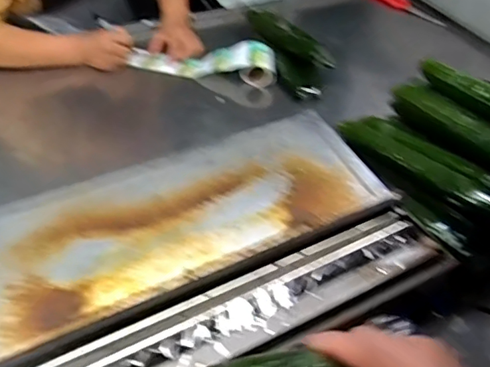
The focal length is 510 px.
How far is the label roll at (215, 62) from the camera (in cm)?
109.3
